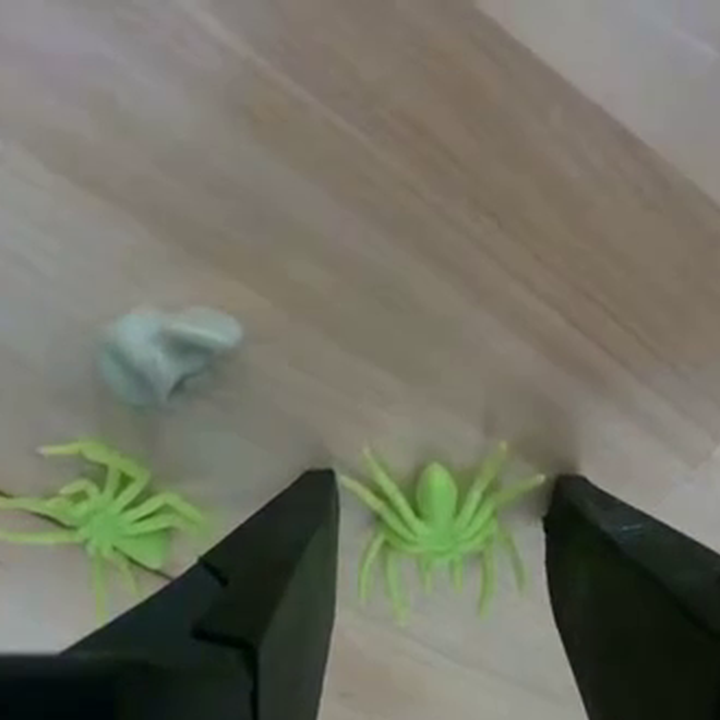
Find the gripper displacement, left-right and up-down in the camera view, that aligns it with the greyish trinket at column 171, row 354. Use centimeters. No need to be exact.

left 4 cm and up 3 cm

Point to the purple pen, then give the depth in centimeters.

no purple pen visible

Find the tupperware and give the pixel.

can't see any tupperware

